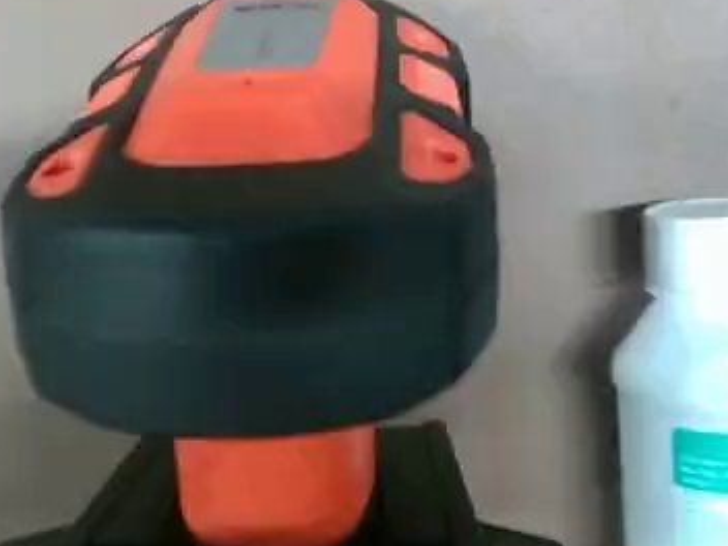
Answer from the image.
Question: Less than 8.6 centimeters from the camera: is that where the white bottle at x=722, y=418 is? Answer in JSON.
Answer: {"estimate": false}

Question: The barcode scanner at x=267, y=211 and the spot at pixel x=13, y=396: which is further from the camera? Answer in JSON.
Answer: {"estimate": "spot at pixel x=13, y=396"}

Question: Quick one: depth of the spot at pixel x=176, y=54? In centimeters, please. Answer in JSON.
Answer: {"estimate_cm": 11.3}

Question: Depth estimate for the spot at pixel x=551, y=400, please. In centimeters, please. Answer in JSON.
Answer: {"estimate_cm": 21.9}

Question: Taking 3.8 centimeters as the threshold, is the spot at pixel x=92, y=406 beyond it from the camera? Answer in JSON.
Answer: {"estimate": true}

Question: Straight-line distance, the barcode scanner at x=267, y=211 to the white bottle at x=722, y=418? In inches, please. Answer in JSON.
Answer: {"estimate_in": 5.4}

